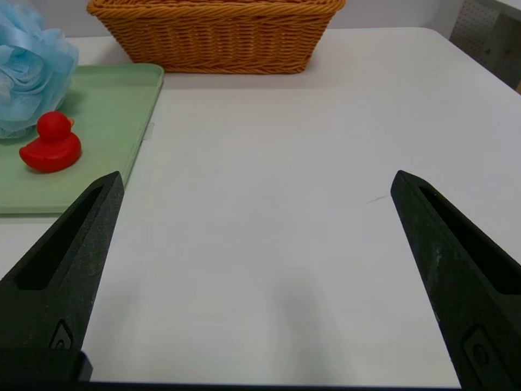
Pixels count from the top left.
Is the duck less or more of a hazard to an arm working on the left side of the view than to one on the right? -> more
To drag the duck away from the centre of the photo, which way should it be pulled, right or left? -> left
